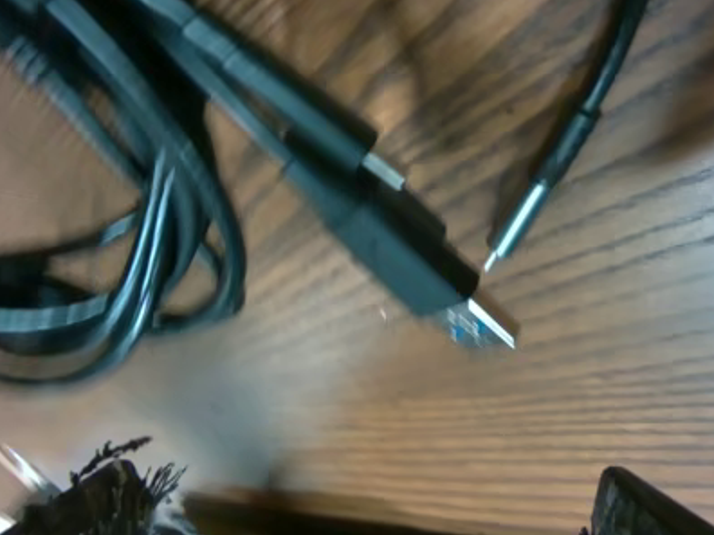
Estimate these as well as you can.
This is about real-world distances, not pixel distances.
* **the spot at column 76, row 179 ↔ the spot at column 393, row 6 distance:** 16 centimeters
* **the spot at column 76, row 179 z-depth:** 22 centimeters
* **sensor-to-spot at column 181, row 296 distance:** 24 centimeters
